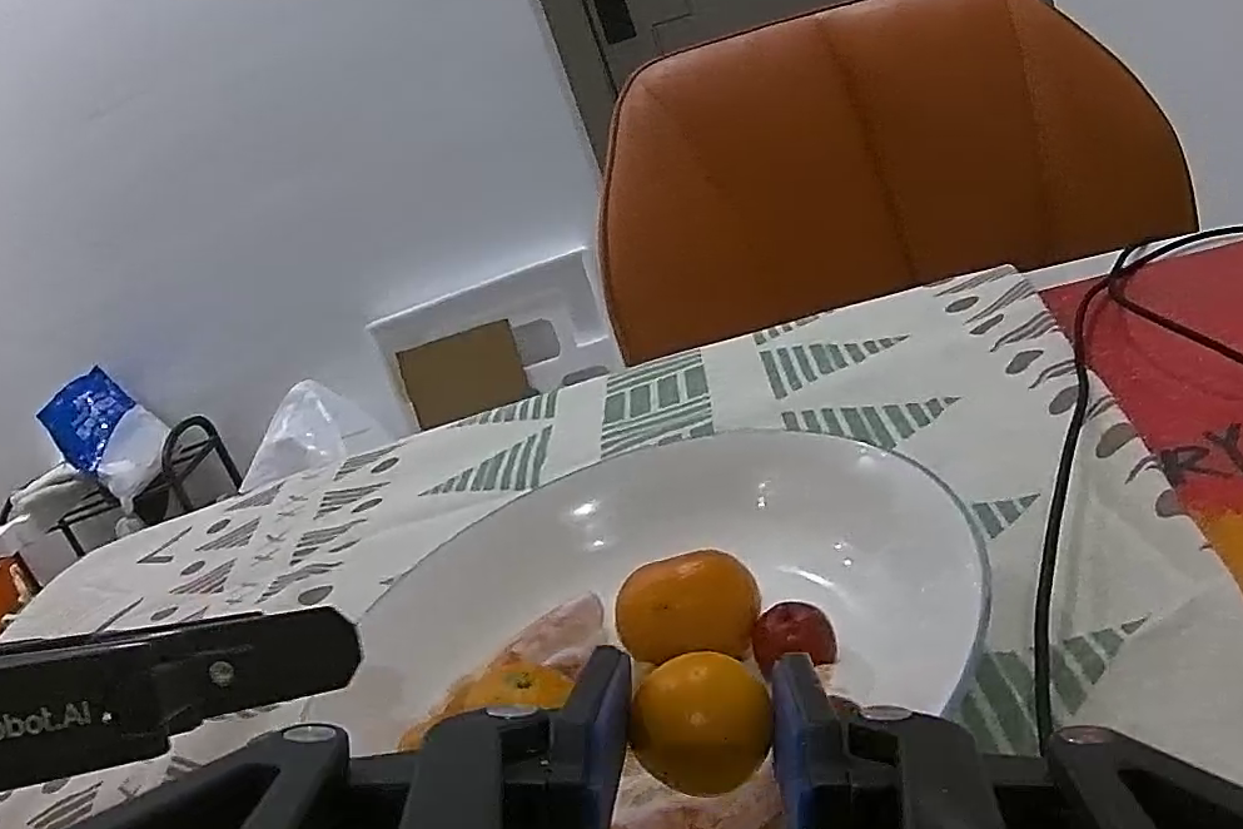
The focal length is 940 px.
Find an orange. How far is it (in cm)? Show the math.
Position in the image: (701, 721)
Edges: (700, 651), (700, 797)
Span in the image = 797 - 651 = 146 px
Actual span ≈ 2.0 cm
Depth = focal length × actual span / span in the image = 940 × 2.0 / 146 = 12.9 cm
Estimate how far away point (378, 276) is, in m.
1.741
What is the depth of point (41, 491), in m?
1.722
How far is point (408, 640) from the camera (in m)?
0.305
